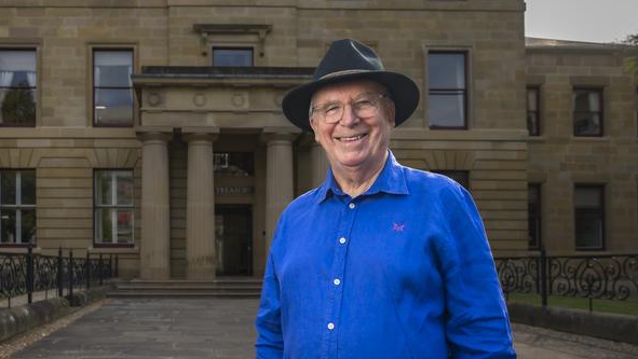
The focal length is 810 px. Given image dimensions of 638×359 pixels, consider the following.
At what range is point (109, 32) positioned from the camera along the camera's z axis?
30.0m

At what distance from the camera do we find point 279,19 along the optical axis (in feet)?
99.0

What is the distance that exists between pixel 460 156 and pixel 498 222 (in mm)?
2848

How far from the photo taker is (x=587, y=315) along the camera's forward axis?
12.2 m

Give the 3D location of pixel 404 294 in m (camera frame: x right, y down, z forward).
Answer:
(0.28, 0.38, 2.68)

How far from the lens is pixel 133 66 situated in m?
30.1

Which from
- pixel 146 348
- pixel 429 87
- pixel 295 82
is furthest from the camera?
pixel 429 87

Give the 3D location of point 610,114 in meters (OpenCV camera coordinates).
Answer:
(11.92, -2.65, 33.09)

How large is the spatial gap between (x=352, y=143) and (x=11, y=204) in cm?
2926

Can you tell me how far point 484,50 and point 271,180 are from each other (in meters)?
10.2

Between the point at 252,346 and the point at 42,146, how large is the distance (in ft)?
67.7

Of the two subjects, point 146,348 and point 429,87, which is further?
point 429,87

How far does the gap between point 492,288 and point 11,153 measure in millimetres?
29475

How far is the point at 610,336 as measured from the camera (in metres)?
11.5

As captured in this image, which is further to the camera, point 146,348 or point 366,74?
point 146,348

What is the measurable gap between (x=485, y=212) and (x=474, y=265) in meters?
28.3

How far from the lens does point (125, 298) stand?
2408cm

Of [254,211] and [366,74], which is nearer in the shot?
[366,74]

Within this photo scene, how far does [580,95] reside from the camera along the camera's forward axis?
33.6 metres

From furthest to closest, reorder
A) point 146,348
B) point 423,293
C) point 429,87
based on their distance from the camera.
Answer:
point 429,87, point 146,348, point 423,293

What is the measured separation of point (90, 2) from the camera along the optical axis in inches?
1180

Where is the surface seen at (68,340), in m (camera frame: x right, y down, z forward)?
(-3.75, 2.41, 12.22)

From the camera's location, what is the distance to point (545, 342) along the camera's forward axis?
38.9ft
